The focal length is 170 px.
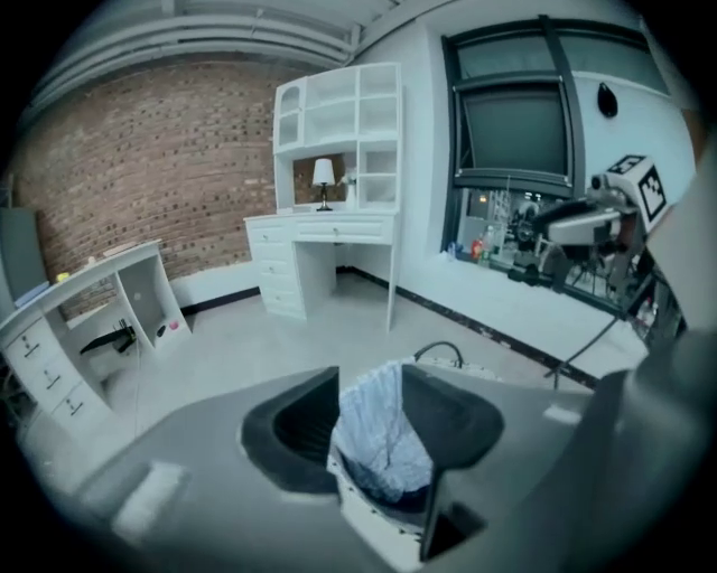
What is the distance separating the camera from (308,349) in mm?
899

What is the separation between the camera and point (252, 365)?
0.755 m

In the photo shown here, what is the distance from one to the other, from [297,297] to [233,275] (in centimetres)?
78.4

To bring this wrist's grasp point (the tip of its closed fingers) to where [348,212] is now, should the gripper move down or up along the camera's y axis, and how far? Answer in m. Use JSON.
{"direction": "up", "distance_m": 0.396}

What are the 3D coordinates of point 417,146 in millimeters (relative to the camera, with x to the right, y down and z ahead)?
(369, -978, 996)

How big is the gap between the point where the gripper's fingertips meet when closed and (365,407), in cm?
31.8

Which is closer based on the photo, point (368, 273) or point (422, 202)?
point (422, 202)

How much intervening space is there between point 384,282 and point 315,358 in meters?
1.018

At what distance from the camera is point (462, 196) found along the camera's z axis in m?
1.269

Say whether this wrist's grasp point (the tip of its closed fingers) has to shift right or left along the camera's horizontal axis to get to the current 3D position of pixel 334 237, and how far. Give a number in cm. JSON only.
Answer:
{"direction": "left", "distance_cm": 17.4}

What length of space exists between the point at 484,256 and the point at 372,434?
121.3 cm

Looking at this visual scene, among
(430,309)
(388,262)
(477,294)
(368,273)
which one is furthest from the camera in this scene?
(368,273)

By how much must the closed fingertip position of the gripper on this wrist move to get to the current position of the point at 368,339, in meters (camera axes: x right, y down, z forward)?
(0.004, 0.304, 0.884)

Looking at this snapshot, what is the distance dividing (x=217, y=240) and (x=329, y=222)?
3.694 feet

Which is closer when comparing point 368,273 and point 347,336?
point 347,336

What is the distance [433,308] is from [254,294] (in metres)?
1.616

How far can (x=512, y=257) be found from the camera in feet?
3.633

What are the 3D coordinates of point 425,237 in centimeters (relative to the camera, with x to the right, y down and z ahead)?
(43.4, -32.0, 118.3)

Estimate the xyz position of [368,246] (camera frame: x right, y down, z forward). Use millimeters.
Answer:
(21, -357, 1719)

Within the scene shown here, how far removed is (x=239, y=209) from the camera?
3.909ft

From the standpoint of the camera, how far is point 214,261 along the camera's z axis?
117.6 cm

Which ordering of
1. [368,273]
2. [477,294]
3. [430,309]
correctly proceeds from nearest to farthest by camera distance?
[477,294], [430,309], [368,273]

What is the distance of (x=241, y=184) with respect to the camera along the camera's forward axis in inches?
44.32

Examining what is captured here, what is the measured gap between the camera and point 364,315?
1.239 meters

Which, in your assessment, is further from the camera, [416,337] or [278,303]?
[278,303]

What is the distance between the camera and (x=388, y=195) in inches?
48.23

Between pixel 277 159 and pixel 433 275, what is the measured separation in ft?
5.011
